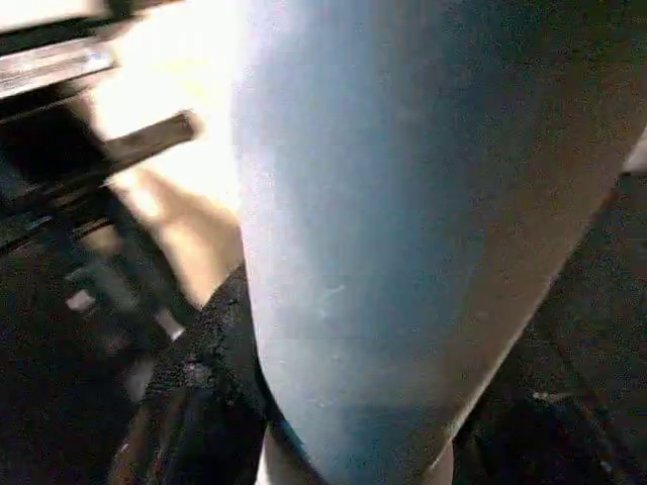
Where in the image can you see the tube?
[404,202]

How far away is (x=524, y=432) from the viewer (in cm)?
7.1

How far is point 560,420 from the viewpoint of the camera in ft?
0.218

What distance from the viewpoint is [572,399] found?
68mm
